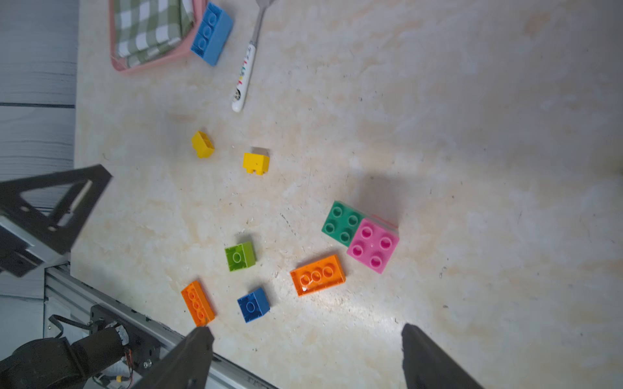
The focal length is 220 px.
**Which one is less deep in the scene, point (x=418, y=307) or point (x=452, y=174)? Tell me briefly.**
Between point (x=418, y=307) and point (x=452, y=174), the one closer to the camera is point (x=452, y=174).

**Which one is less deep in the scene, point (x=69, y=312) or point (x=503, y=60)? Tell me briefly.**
Between point (x=69, y=312) and point (x=503, y=60), the one closer to the camera is point (x=503, y=60).

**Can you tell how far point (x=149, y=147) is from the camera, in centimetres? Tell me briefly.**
The distance from the camera to point (x=149, y=147) is 35.3 cm.

